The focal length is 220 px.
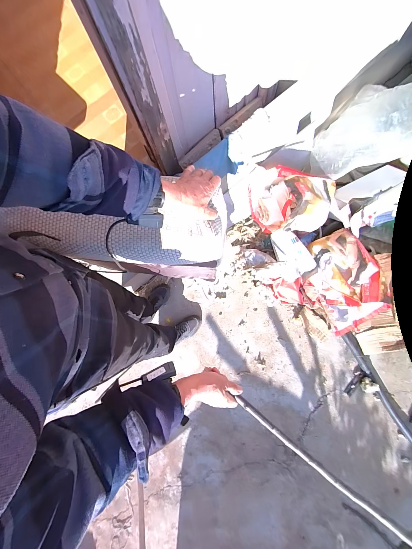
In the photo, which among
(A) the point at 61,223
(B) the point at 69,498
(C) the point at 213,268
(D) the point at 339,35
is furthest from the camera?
(D) the point at 339,35

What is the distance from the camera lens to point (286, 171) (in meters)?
1.012

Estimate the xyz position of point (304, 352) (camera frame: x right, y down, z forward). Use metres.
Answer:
(0.541, 0.429, 1.208)

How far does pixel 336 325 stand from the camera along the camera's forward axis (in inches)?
45.28

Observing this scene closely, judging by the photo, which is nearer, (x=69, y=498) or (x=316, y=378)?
(x=69, y=498)

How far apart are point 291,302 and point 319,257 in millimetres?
282

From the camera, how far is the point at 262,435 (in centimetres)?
114.7

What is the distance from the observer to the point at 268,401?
46.82 inches

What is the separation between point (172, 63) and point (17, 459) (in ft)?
2.898

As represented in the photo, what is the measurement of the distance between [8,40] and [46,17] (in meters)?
0.466

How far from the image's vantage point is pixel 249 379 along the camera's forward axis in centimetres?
120.9

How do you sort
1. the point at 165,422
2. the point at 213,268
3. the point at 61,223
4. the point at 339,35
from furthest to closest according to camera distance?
the point at 339,35 → the point at 213,268 → the point at 61,223 → the point at 165,422

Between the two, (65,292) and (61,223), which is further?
(61,223)

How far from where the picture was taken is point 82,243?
0.511 meters

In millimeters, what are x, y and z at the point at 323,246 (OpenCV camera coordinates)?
(600, -143, 1123)

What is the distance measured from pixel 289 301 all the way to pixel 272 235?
0.378 meters

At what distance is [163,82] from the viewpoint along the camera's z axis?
667mm

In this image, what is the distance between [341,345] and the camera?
46.76 inches

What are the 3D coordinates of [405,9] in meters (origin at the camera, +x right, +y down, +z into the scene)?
(0.930, -1.238, 1.025)

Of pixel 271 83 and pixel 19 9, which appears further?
pixel 19 9

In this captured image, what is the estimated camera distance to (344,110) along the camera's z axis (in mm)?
1225

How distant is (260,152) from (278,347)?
100.0cm

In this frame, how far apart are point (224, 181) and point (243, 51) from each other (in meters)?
0.438
